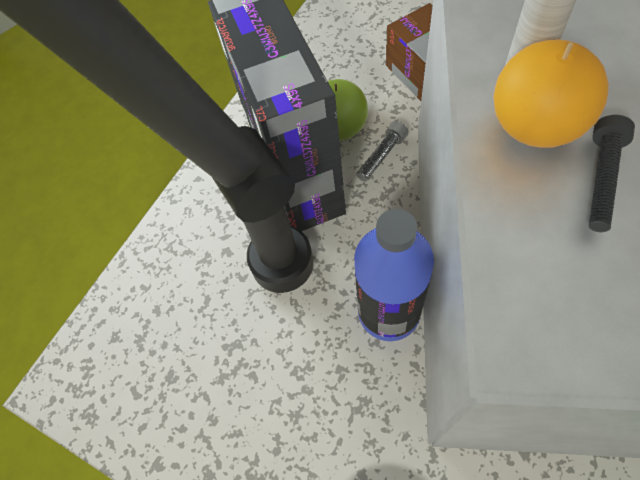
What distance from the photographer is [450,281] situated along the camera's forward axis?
35.2 cm

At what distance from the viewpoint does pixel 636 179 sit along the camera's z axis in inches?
12.76

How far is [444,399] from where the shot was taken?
374mm

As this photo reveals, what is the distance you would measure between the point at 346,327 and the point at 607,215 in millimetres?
301

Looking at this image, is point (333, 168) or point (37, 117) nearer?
point (333, 168)

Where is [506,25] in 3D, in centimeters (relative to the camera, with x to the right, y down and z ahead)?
(14.2, -16.3, 39.3)

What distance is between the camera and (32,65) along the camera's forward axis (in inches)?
83.22

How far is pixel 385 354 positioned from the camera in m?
0.527

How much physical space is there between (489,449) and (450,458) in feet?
0.119

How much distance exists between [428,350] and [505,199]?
0.683 ft

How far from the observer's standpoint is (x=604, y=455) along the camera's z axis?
46.2 centimetres

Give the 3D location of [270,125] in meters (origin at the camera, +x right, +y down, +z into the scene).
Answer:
(-0.041, -0.095, 0.430)

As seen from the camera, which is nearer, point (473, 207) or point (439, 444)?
point (473, 207)

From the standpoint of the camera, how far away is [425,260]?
41.3 cm

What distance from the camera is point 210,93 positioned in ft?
6.419

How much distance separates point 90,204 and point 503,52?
167.1cm

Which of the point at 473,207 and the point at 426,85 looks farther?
the point at 426,85
